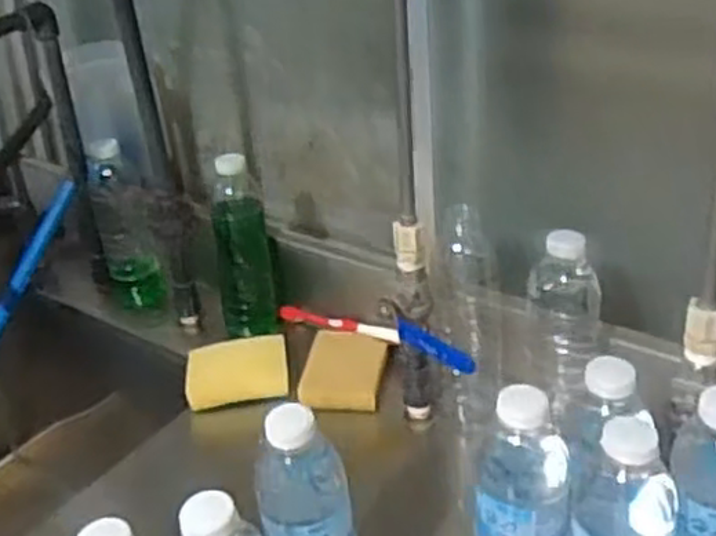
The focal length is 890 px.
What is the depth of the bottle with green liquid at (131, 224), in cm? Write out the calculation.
Endpoints: (100, 138), (145, 312)
Physical span ≈ 21.4 cm
Apparent span = √((145 - 100)² + (312 - 138)²) = 180 px
Distance = focal length × physical span / apparent span = 890 × 21.4 / 180 = 105.8 cm
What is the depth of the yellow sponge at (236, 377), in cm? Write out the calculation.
Endpoints: (184, 380), (287, 363)
Physical span ≈ 10.8 cm
Apparent span = √((287 - 184)² + (380 - 363)²) = 104 px
Distance = focal length × physical span / apparent span = 890 × 10.8 / 104 = 92.4 cm
